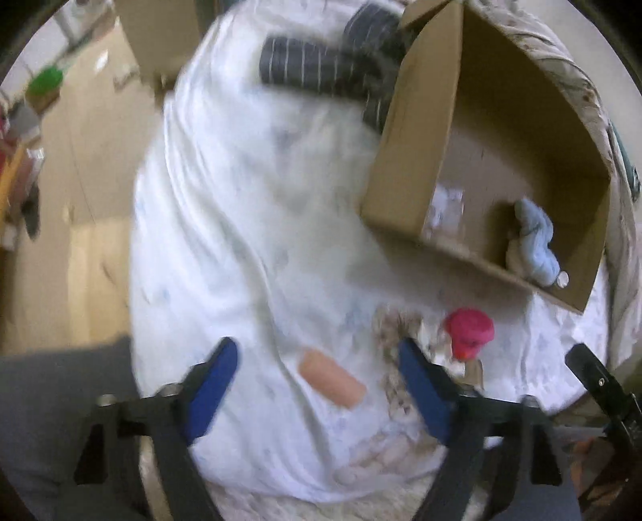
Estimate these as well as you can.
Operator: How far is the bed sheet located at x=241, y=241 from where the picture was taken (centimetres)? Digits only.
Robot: 17.4
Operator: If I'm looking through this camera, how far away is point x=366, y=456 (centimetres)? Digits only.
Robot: 17.5
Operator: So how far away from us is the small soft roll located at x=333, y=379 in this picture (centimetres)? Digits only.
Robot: 17.2
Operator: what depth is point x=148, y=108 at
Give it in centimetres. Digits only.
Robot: 59.7
